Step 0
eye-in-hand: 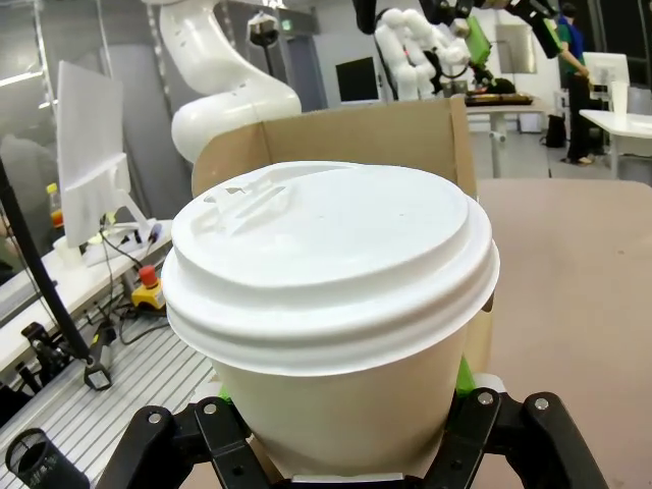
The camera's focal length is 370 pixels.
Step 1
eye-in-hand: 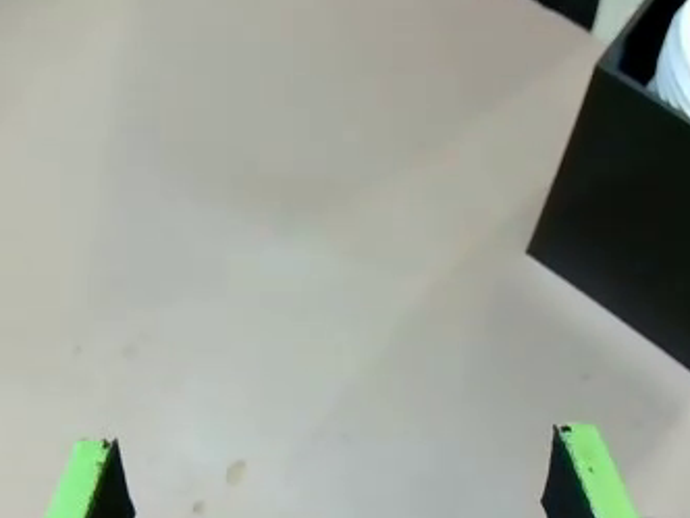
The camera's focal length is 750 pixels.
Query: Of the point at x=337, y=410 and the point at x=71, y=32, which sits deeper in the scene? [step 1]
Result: point at x=71, y=32
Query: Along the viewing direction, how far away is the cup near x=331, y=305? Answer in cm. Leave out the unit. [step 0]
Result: 7.0
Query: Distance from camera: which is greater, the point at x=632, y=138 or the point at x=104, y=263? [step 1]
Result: point at x=104, y=263
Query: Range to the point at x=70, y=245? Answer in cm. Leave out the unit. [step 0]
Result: 59.6
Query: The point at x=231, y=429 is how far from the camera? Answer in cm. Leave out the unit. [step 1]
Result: 33.2
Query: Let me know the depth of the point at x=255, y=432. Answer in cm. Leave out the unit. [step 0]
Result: 10.1
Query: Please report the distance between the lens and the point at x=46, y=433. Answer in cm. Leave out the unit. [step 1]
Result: 33.1
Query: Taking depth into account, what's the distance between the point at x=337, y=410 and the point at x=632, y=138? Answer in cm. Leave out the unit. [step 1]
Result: 17.3
